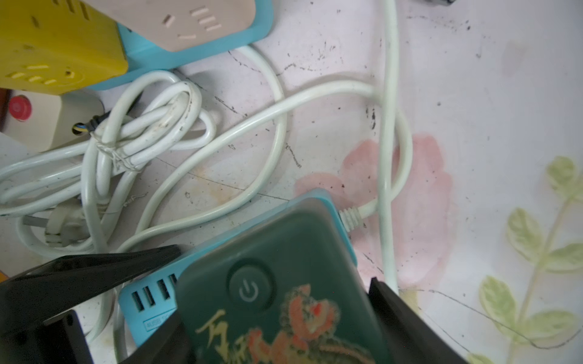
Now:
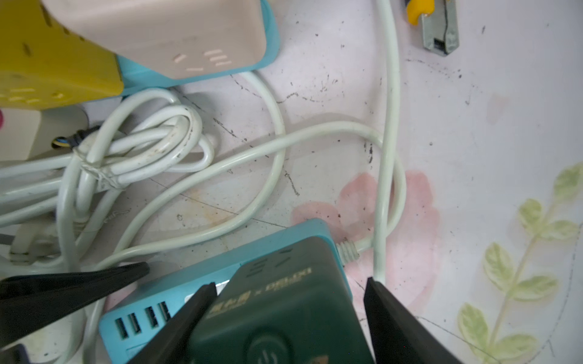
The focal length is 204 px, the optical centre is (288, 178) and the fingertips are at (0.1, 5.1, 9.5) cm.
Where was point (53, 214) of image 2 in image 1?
[79, 198]
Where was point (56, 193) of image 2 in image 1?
[80, 176]
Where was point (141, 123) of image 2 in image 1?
[148, 106]
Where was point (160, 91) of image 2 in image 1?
[163, 73]
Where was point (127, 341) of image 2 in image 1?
[144, 313]
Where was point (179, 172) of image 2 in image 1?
[184, 149]
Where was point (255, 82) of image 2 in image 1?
[253, 56]
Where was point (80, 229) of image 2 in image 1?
[103, 210]
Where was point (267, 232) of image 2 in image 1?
[270, 206]
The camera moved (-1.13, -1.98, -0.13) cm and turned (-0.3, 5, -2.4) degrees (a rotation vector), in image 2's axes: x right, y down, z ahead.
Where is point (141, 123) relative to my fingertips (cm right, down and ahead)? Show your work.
In image 1: (148, 106)
Lens distortion: small
Without the rotation = (148, 106) rotated by (0.3, -5, 2.4) degrees = (123, 93)
Shift in y = 93 - 123 = -30 px
Pixels from centre = 93 - 178 = -85 px
Depth = (focal length × move down - pixels from centre × move ahead) / shift = (204 × (-1.98) - (-85) × (-0.13)) / (-30) = (-403.92 - 11.05) / (-30) = -414.97 / (-30) = 13.8 cm
Right of the camera ≈ -10.0 cm
Down from the camera ≈ -3.5 cm
Offset = (right, down, depth) - fingertips = (-10.0, -3.5, 13.8) - (0.1, 5.1, 9.5) = (-10.1, -8.6, 4.3) cm
If I closed now, would that point be between the fingertips? no
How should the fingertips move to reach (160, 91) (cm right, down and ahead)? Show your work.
In image 1: (163, 73)
Lens distortion: small
Without the rotation = (163, 73) rotated by (0.3, -5, 2.4) degrees = (142, 59)
Shift in y = 59 - 91 = -32 px
Pixels from centre = 59 - 178 = -119 px
Depth = (focal length × move down - pixels from centre × move ahead) / shift = (204 × (-1.98) - (-119) × (-0.13)) / (-32) = (-403.92 - 15.47) / (-32) = -419.39 / (-32) = 13.1 cm
Right of the camera ≈ -8.3 cm
Down from the camera ≈ -5.2 cm
Offset = (right, down, depth) - fingertips = (-8.3, -5.2, 13.1) - (0.1, 5.1, 9.5) = (-8.4, -10.3, 3.6) cm
If I closed now, would that point be between the fingertips? no
